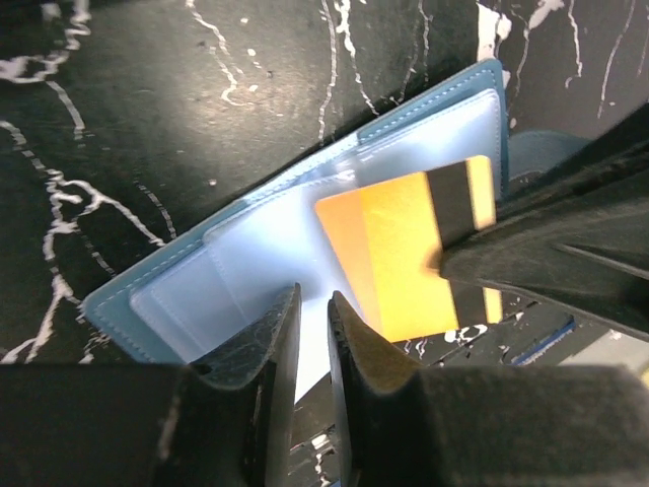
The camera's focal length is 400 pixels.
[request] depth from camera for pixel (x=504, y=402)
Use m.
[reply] 0.032 m
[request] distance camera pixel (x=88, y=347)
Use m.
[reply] 0.124 m
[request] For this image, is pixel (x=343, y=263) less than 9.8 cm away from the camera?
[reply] Nope
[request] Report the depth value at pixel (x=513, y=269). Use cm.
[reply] 13.3 cm
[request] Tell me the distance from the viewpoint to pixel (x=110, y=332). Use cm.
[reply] 12.1 cm
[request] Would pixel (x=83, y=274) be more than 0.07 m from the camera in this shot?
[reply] Yep
